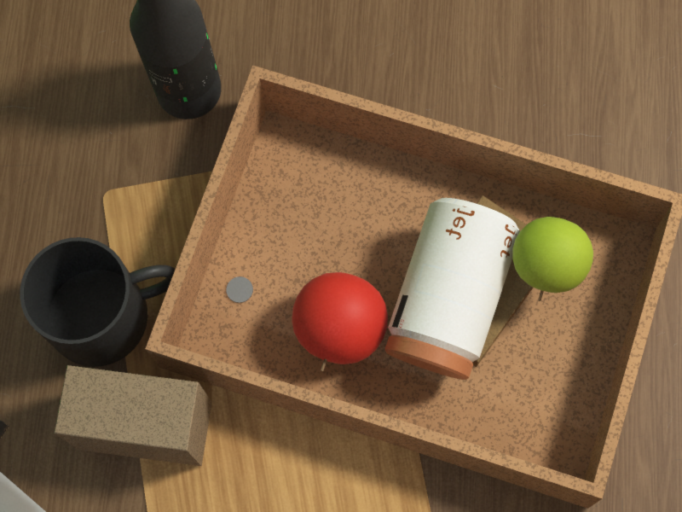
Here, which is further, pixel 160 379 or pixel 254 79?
pixel 254 79

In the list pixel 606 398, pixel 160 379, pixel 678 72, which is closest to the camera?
pixel 160 379

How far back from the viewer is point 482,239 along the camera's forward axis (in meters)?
1.103

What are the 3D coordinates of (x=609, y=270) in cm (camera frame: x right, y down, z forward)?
(23.3, 1.2, 119.2)

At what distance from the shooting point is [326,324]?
1108mm

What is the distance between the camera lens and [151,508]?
3.771 feet

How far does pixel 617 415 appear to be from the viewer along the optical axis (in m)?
1.085

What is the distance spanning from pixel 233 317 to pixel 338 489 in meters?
0.173

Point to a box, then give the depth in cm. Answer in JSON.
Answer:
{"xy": [134, 416], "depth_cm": 107.7}

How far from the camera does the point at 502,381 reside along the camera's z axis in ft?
3.832

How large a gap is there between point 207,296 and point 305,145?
162 mm

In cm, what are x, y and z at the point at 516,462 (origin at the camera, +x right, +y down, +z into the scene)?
(13.7, 16.2, 107.7)

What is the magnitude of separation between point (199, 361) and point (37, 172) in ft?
0.852

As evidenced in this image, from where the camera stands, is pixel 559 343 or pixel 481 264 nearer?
pixel 481 264

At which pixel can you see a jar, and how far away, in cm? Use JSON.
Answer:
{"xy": [452, 288], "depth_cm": 109.6}

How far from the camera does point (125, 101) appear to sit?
1.253m

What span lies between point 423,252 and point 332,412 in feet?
0.487

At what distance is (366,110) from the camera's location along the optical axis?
3.814 feet

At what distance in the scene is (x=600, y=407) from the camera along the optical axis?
116.0 centimetres
